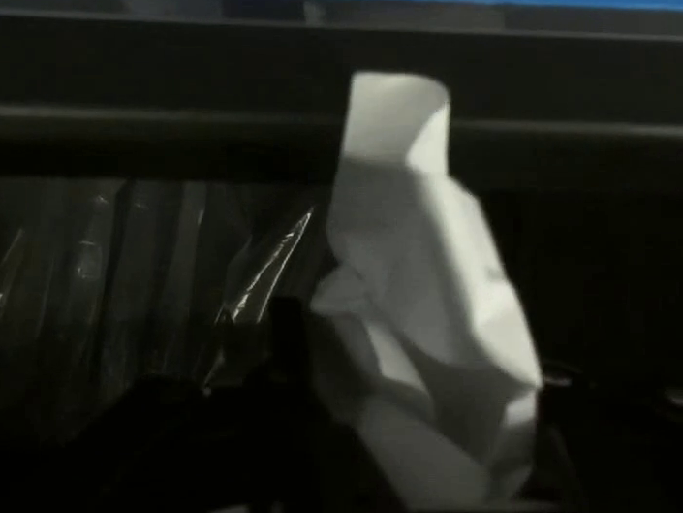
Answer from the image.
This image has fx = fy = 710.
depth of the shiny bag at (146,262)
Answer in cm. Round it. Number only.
47
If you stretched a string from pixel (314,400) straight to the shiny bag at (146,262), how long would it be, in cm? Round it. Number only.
37
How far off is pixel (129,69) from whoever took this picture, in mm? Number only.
104
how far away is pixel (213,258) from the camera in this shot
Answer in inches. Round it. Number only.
19
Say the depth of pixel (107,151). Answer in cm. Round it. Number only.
11
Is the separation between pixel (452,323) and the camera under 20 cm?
yes
